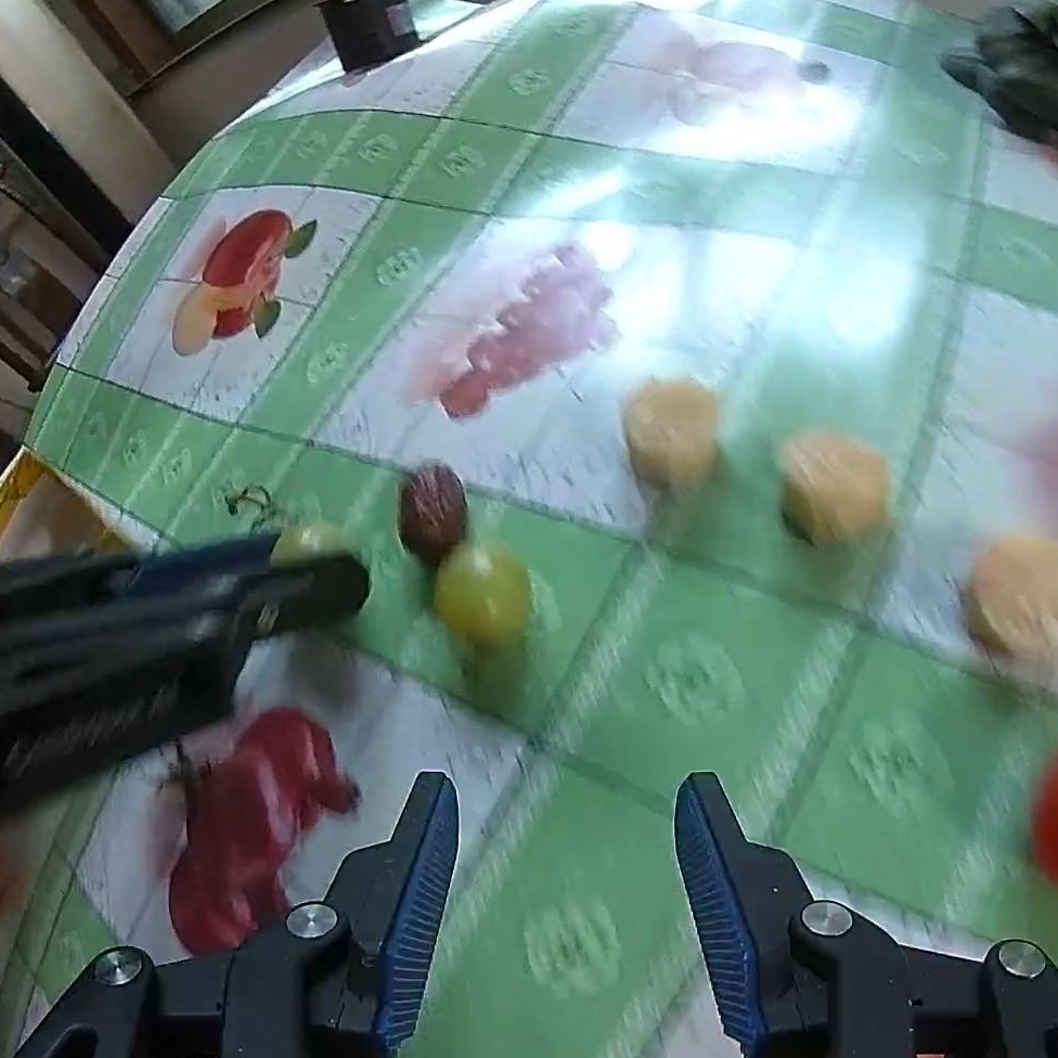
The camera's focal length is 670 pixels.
At a 46mm opening, is the dark fruit near column 431, row 497 too wide for the gripper fingers? Write 1 for yes and 0 for no.
Answer:
0
Is the width of the peeled fruit near column 480, row 584 under 10mm? Write 1 for yes and 0 for no.
Answer:
0
The spot occupied by the peeled fruit near column 480, row 584 is where the dark fruit near column 431, row 497 needs to end up; what move in the camera's left/right, up/down and forward/back directions gets it there?
Answer:
16mm to the right; 26mm down; 20mm back.
